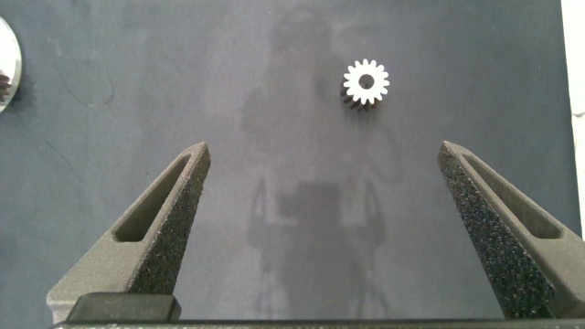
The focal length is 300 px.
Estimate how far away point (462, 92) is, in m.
0.29
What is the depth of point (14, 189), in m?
0.29
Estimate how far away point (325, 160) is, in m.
0.29
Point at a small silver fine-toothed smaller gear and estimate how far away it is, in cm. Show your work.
Position in the image: (364, 85)
Opposite edges: (362, 108), (368, 62)
Apparent span = √((368 − 362)² + (108 − 62)²) = 46 px
Real span ≈ 4.2 cm
Depth = focal length × real span ÷ apparent span = 300 × 4.2 ÷ 46 = 27.4 cm
